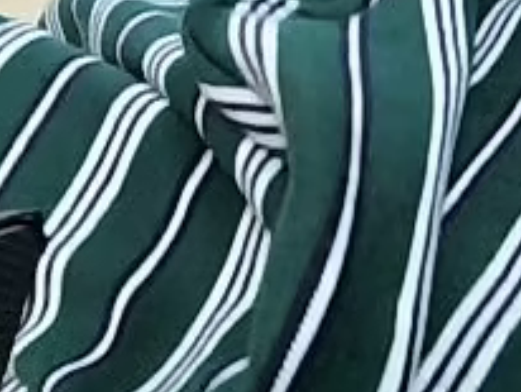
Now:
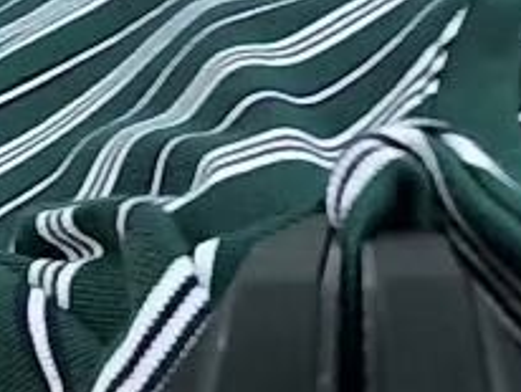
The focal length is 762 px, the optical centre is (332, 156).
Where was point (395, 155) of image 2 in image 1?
moved
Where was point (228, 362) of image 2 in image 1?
on the gripper
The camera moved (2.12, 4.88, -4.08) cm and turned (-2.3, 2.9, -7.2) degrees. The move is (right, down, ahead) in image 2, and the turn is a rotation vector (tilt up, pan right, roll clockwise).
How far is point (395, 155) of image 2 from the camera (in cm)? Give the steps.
In image 1: it moved, so can't triangulate
Depth ≈ 9.5 cm
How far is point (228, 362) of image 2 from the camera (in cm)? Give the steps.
In image 1: it moves with the camera, so can't triangulate
Depth ≈ 6.7 cm
